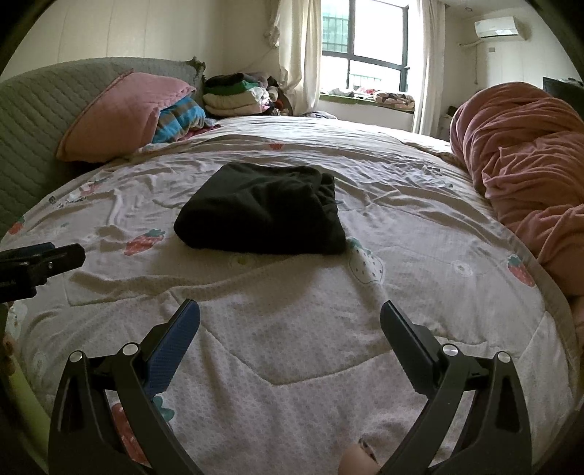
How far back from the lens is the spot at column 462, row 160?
Roughly 679 mm
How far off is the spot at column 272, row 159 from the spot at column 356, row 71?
Roughly 3292 mm
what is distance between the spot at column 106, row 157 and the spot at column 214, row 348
Roughly 852 mm
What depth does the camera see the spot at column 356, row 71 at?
Roughly 2601 mm
